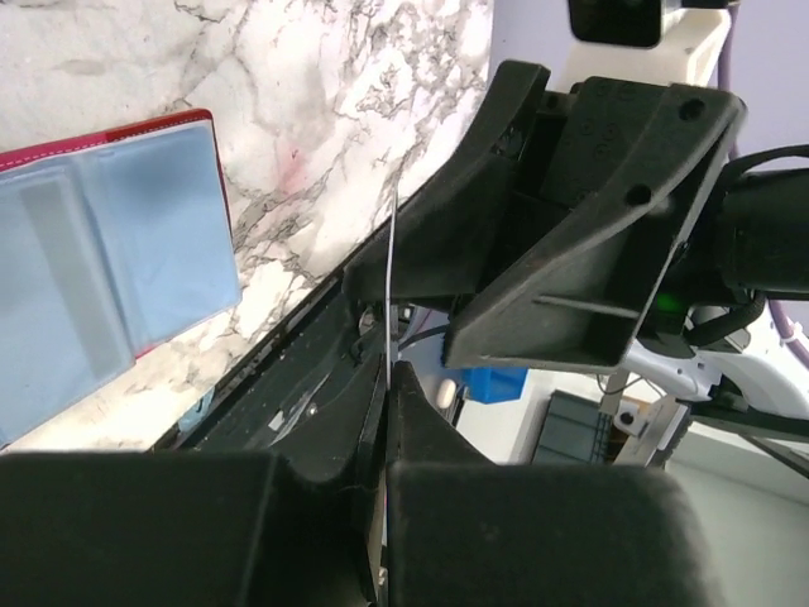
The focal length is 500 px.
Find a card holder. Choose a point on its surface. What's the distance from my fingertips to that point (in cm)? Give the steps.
Where the fingertips would meet: pixel (386, 372), depth: about 14.9 cm
Card holder: pixel (116, 249), depth: about 20.6 cm
Forward = object depth - fingertip depth = 20.6 - 14.9 = 5.7 cm
Right of the fingertips: about -11.6 cm
Down from the fingertips: about -4.4 cm
Distance = sqrt(forward^2 + right^2 + down^2) = sqrt(5.7^2 + (-11.6)^2 + (-4.4)^2) = 13.7 cm
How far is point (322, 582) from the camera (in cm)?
5.7
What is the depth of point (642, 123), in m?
0.17
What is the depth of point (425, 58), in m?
0.45
